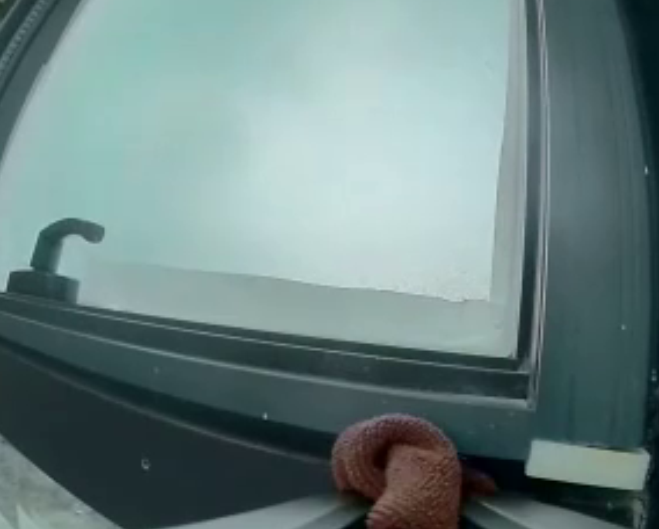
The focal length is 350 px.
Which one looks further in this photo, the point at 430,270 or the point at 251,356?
the point at 430,270

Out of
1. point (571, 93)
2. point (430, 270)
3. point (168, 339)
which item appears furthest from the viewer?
point (430, 270)

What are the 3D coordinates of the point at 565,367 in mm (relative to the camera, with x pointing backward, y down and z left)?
(-71, 25, -57)

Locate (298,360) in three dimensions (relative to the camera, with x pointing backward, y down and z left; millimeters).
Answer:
(-126, 35, 12)

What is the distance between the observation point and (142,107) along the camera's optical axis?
340mm

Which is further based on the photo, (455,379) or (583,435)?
(455,379)

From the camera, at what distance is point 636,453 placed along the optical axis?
0.06 metres

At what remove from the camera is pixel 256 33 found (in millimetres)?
302

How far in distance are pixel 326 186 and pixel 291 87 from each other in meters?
0.10

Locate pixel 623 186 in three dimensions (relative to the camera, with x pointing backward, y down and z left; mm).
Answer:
(-75, -25, -79)

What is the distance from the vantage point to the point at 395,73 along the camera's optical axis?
9.05 inches

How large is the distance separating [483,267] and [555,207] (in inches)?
3.62

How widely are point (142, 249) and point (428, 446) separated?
0.882ft

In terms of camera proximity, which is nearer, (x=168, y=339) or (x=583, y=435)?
(x=583, y=435)

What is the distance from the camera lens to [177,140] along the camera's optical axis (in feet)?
0.98

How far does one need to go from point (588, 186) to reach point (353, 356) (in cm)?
9.3

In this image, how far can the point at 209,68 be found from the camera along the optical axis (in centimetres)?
31.2

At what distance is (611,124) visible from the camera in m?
0.08

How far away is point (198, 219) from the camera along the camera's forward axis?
0.26m

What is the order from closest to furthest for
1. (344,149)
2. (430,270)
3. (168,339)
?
1. (168,339)
2. (430,270)
3. (344,149)

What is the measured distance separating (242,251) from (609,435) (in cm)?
22.0

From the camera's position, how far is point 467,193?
0.19 m

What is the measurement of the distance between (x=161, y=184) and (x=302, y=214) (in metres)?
0.14
